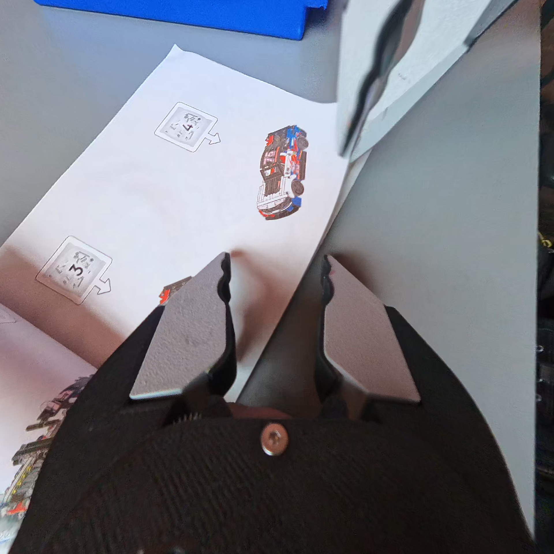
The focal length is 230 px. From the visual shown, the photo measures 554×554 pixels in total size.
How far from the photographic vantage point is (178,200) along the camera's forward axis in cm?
16.9

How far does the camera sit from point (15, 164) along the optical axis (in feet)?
0.597

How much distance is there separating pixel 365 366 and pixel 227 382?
43mm

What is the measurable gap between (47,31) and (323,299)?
355 millimetres

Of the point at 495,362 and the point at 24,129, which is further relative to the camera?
the point at 24,129

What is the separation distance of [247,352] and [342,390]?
87 millimetres

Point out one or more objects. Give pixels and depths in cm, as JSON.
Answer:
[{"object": "blue bin", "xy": [179, 12], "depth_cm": 20.7}, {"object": "open instruction booklet", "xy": [179, 194], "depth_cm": 17.0}]

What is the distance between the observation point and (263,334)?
0.147 meters

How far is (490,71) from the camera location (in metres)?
0.196

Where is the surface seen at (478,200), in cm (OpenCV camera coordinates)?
(14.6, -5.6, 16.9)

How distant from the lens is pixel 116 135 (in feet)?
0.607

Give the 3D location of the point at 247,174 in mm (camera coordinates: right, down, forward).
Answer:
(-22, -77, 174)

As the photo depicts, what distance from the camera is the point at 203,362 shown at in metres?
0.070

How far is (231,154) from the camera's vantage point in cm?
17.8

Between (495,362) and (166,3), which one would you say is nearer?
(495,362)

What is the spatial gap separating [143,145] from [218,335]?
18.1cm

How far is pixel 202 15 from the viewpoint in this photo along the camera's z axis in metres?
0.206

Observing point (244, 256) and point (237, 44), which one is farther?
point (237, 44)
